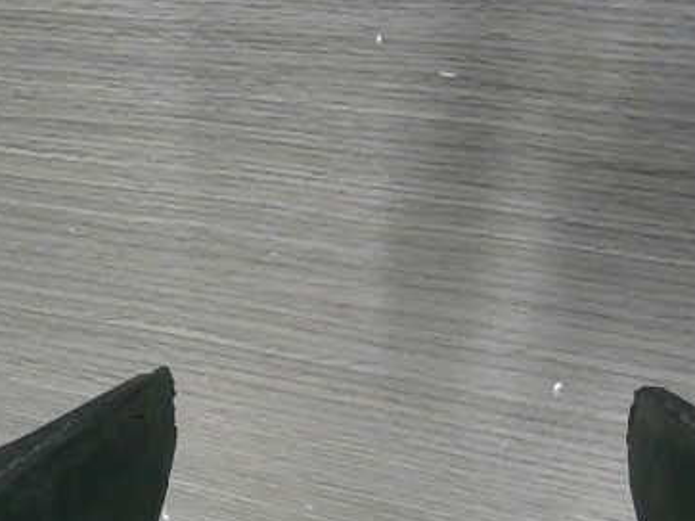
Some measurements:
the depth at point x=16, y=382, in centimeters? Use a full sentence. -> In this image, the depth of point x=16, y=382 is roughly 30.4 cm.
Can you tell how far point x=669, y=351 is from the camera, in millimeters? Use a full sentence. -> The z-distance from the camera to point x=669, y=351 is 214 mm.
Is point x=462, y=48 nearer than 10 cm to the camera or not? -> no
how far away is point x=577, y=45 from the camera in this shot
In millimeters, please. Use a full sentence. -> The z-distance from the camera to point x=577, y=45 is 210 mm.
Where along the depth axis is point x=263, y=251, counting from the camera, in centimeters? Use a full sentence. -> Seen from the camera, point x=263, y=251 lies at a depth of 25.6 cm.
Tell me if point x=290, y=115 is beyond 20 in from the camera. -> no
